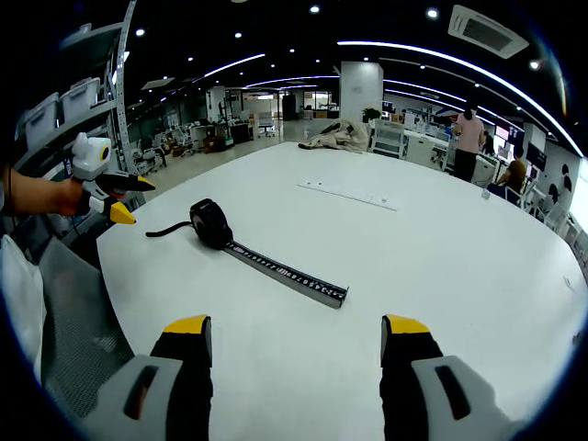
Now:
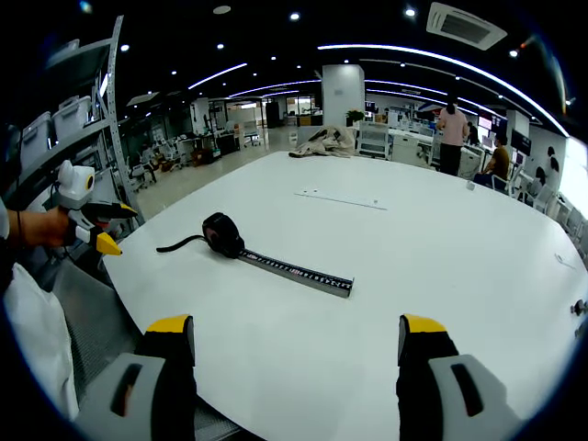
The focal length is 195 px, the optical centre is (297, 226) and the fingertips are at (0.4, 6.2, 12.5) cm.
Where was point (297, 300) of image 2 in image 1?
[283, 304]
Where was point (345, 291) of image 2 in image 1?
[337, 301]
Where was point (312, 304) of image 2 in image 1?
[300, 311]
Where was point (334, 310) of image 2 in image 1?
[324, 321]
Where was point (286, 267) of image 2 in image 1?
[273, 266]
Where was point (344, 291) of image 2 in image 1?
[335, 301]
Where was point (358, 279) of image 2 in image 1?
[352, 289]
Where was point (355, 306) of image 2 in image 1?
[346, 318]
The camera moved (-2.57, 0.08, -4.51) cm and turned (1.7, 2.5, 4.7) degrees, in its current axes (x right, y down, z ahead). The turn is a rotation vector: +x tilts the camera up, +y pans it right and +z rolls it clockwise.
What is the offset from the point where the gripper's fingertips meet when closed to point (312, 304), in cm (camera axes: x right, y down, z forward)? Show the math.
In image 1: (300, 311)
Lens distortion: too large to triangulate
Depth by eye ≈ 29.1 cm
Right of the camera ≈ 2.5 cm
Down from the camera ≈ 12.3 cm
From the fingertips = (right, down, depth) - fingertips = (2.5, 12.3, 29.1) - (0.4, 6.2, 12.5) = (2.1, 6.1, 16.6) cm
Between the fingers? no
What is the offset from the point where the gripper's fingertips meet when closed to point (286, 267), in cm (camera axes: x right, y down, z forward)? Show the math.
In image 1: (273, 266)
Lens distortion: small
Corrected for the turn = (273, 266) rotated by (-1.7, -2.5, -4.7) degrees = (268, 275)
Disparity in x = 268 - 286 = -18 px
Pixels from centre = 268 - 297 = -29 px
Depth = (focal length × move right - pixels from centre × move ahead) / disparity = (195 × (-2.57) - (-29) × (-4.51)) / (-18) = (-501.15 - 130.79) / (-18) = -631.94 / (-18) = 35.1 cm
Right of the camera = (x - centre x) × depth / focal length = (286 - 297) × 35.1 / 195 = -2.0 cm
Down from the camera = (y - centre y) × depth / focal length = (267 - 226) × 35.1 / 195 = 7.4 cm
From the fingertips = (right, down, depth) - fingertips = (-2.0, 7.4, 35.1) - (0.4, 6.2, 12.5) = (-2.4, 1.2, 22.6) cm
Between the fingers? no
